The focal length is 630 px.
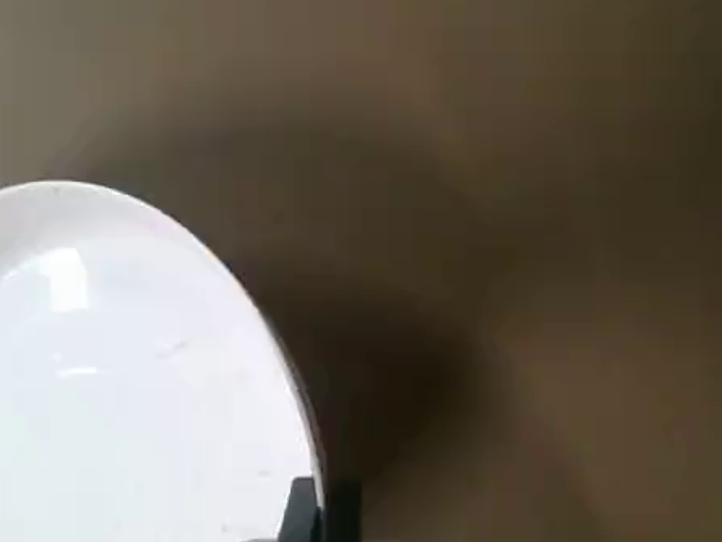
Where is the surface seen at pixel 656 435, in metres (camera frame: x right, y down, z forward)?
(0.102, 0.057, 0.213)

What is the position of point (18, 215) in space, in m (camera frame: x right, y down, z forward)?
(-0.094, -0.015, 0.172)

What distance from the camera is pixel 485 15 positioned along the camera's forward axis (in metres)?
0.222

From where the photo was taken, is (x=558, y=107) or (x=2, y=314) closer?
(x=2, y=314)

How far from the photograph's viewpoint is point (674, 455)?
8.36 inches

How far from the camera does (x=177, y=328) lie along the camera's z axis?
169 mm

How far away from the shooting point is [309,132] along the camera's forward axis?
0.224 metres

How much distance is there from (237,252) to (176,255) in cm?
5.5

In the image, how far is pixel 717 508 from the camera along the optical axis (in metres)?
0.211

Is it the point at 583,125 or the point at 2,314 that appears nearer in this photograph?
the point at 2,314

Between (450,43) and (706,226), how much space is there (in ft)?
0.356

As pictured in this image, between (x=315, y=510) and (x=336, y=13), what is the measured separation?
171 millimetres

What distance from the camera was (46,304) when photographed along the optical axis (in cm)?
17.9

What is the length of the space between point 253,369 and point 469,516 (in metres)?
0.103

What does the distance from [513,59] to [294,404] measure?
0.466 feet

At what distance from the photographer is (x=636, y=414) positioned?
21.4cm

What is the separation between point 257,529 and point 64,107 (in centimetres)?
16.6

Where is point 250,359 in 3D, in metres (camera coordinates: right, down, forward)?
(-0.029, 0.023, 0.164)

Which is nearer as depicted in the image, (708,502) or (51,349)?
(51,349)

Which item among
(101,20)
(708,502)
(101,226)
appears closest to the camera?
(101,226)

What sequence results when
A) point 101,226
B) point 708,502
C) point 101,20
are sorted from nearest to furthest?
point 101,226
point 708,502
point 101,20

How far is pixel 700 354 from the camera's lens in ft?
0.696

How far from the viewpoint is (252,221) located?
224mm
